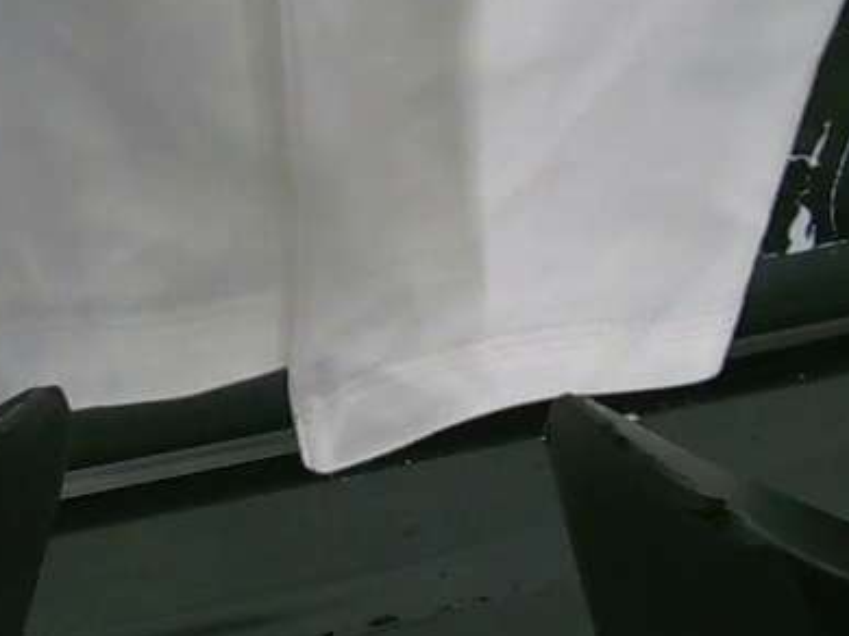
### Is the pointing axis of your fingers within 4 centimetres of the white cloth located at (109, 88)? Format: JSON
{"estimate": false}

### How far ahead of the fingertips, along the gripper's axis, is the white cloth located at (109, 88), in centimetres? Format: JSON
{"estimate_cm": 3.8}

